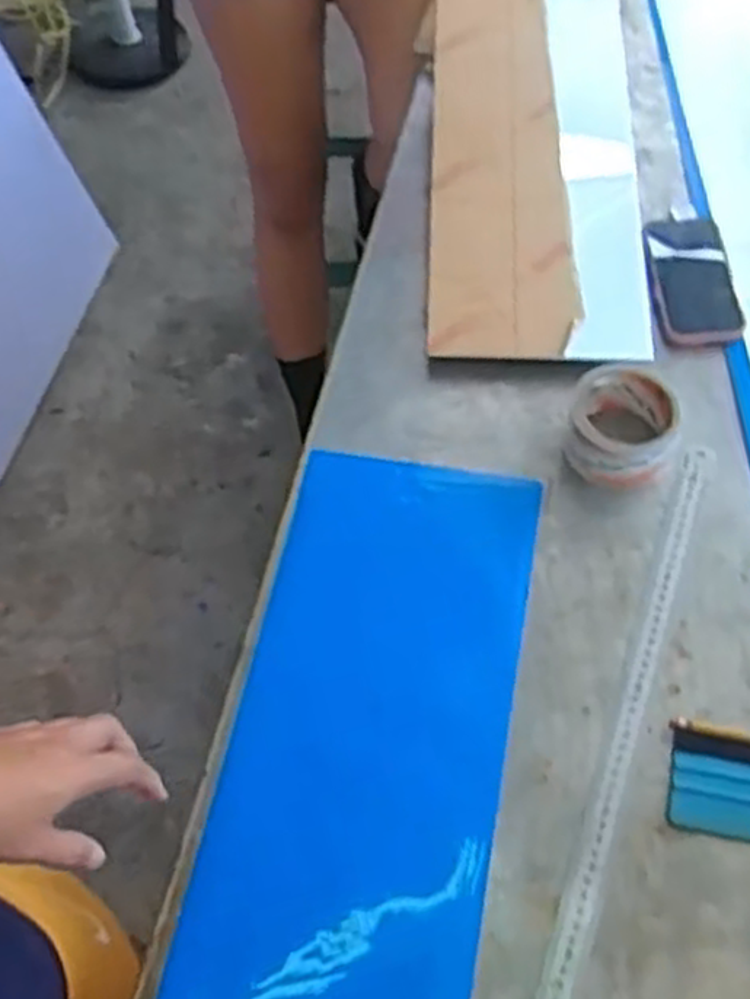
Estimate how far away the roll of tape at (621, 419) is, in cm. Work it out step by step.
Opposite edges: (621, 364), (621, 489)
Actual size: about 10.5 cm
Size in pixels = 489 - 364 = 125 px
Focal length: about 1000 px
Depth = focal length * actual size / size in pixels = 1000 * 10.5 / 125 = 84.0 cm
